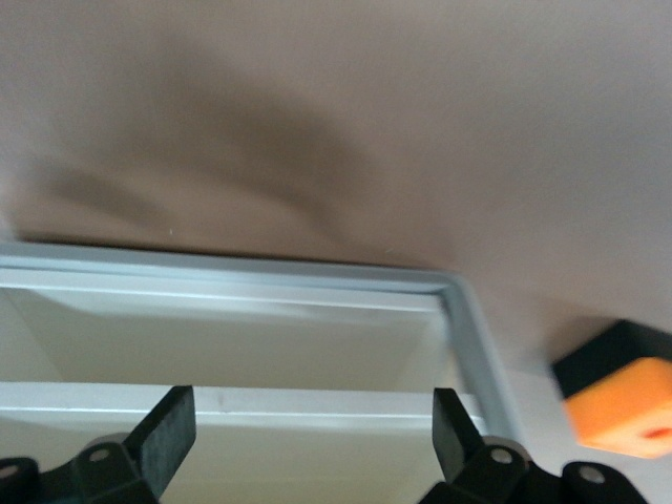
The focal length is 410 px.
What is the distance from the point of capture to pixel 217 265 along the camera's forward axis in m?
0.23

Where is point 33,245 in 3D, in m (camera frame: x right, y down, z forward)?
(-0.167, -0.006, 0.220)

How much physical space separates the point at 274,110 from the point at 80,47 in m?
0.08

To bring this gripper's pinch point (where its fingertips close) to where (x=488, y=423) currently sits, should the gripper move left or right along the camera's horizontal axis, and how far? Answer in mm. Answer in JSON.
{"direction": "right", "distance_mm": 83}

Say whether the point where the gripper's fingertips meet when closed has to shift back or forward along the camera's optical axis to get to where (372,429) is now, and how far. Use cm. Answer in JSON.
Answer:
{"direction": "forward", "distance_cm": 3.6}

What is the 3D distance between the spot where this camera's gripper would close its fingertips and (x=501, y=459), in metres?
0.08

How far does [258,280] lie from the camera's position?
231 mm

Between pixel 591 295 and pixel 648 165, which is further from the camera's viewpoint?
pixel 591 295

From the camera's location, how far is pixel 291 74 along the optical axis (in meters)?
0.17

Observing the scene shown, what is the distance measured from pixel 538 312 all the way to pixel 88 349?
0.30 meters

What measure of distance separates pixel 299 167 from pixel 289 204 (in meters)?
0.02

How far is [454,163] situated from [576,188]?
0.07 metres

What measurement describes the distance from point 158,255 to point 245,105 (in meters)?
0.10

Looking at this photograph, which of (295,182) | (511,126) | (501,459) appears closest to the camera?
(501,459)

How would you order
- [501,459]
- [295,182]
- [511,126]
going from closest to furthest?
[501,459] → [511,126] → [295,182]

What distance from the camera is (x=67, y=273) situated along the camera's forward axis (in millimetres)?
217

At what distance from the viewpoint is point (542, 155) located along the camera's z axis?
196 mm

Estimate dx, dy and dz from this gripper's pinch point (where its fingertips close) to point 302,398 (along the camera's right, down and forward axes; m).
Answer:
(-0.006, 0.003, 0.022)

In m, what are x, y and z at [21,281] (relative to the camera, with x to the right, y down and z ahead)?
(-0.166, 0.013, 0.211)

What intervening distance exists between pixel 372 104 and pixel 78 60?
12.1 centimetres

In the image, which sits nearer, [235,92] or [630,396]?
[235,92]

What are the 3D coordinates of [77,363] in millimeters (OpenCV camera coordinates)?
(-174, 71, 267)

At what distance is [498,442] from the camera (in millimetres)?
112

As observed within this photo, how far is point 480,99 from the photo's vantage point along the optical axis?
17.6 cm

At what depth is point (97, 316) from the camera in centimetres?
23.2

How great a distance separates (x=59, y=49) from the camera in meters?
0.16
